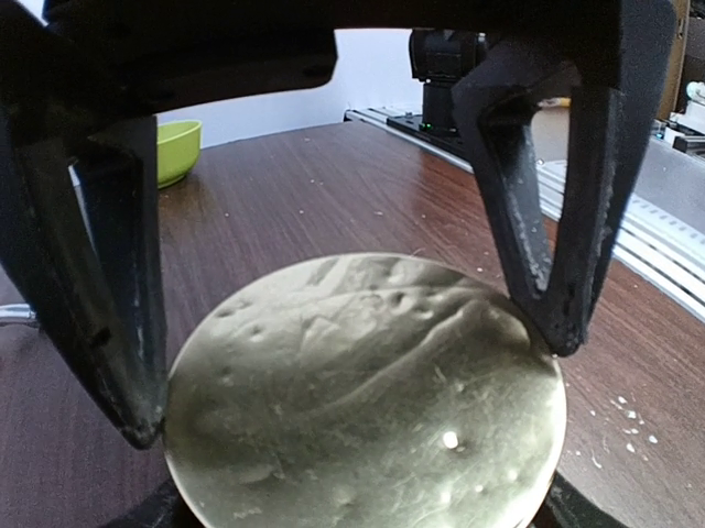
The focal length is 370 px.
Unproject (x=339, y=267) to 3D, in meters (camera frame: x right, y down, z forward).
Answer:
(-0.006, -0.002, 0.092)

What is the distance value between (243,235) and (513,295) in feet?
0.660

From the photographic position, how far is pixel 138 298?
67 millimetres

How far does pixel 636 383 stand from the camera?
0.133m

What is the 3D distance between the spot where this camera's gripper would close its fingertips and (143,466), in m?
0.088

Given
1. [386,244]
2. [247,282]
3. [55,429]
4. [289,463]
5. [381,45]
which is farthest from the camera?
[381,45]

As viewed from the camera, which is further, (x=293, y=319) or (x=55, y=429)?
(x=55, y=429)

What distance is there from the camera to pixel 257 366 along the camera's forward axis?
0.232 ft

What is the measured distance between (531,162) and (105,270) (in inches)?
4.15

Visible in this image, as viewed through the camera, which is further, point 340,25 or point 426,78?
point 426,78

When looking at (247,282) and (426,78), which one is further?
(426,78)

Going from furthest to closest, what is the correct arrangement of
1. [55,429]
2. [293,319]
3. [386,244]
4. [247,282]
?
[386,244] > [247,282] > [55,429] > [293,319]

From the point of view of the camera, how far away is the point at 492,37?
0.072 m

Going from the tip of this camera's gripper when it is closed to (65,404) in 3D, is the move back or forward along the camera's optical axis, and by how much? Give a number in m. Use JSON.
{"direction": "forward", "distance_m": 0.036}

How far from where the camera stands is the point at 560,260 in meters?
0.066

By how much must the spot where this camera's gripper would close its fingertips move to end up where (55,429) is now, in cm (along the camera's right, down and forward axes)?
(-13.8, 1.6, 2.4)

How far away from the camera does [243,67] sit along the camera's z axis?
0.066 meters

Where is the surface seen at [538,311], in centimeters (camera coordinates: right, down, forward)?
(4.0, 0.8, 7.7)

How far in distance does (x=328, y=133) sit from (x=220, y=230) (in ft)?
0.863

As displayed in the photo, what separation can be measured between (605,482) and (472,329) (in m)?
0.093

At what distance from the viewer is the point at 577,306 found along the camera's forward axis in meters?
0.063

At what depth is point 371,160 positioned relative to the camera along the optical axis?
36.5 centimetres

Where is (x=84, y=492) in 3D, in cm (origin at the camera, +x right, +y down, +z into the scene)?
(-10.6, 8.3, 9.7)

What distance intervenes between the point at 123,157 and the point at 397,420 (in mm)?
79

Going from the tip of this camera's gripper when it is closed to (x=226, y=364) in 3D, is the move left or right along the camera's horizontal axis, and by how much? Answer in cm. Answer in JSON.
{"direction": "left", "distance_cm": 2.9}

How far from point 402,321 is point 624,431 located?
116 millimetres

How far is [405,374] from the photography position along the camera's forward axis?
0.226 feet
